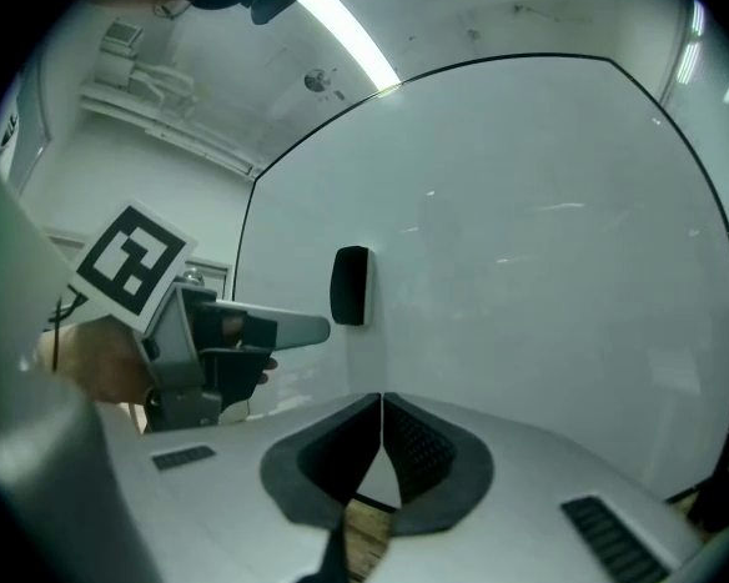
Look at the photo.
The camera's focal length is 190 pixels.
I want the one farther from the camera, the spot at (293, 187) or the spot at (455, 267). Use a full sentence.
From the camera's viewpoint, the farther of the spot at (293, 187) and the spot at (455, 267) is the spot at (293, 187).

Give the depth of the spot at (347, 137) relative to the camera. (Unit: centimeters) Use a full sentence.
The camera sees the spot at (347, 137) at a depth of 36.6 cm.

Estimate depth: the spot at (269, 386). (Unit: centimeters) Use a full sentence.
The distance from the camera to the spot at (269, 386) is 38.8 cm.

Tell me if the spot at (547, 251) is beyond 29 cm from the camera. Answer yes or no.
no

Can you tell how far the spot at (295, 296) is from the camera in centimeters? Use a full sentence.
From the lens, the spot at (295, 296) is about 36.5 cm away.

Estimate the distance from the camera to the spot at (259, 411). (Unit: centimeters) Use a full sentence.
The distance between the lens and the spot at (259, 411) is 40.9 cm.

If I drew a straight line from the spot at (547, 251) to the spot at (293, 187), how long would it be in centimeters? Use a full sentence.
The spot at (293, 187) lies at a distance from the spot at (547, 251) of about 52.7 cm.

